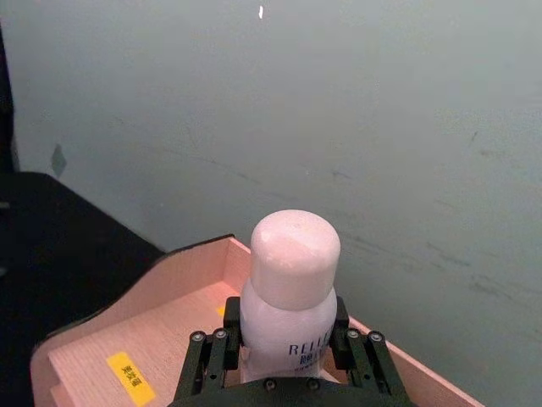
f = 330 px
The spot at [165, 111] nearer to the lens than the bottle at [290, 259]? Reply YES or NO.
NO
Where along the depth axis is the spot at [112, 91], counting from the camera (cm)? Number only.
54.9
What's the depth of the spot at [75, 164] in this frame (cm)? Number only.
67.5
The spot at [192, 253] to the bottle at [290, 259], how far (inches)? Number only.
8.7
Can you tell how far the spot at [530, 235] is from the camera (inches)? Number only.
10.3
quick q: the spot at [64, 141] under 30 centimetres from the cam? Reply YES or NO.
NO
